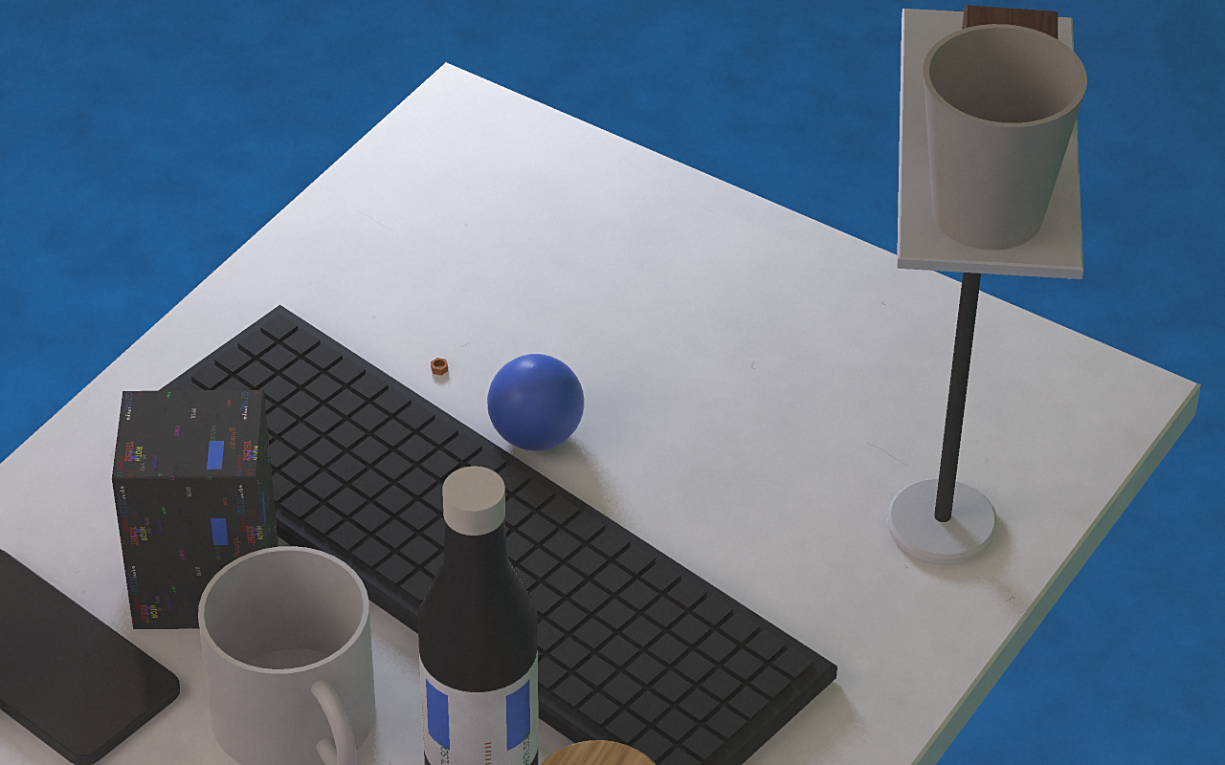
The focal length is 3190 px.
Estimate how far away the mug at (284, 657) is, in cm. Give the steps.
Actual size ≈ 8.7 cm
Edges: (204, 662), (371, 652)
Size in pixels = √((371 − 204)² + (662 − 652)²) = 167 px
Distance = focal length × actual size / size in pixels = 3190 × 8.7 / 167 = 166.2 cm
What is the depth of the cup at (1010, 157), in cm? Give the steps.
Actual size ≈ 10.8 cm
Edges: (1001, 24), (1016, 245)
Size in pixels = √((1016 − 1001)² + (245 − 24)²) = 222 px
Distance = focal length × actual size / size in pixels = 3190 × 10.8 / 222 = 155.2 cm
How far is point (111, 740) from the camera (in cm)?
170.9
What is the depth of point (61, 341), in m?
2.943
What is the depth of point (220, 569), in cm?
174.2
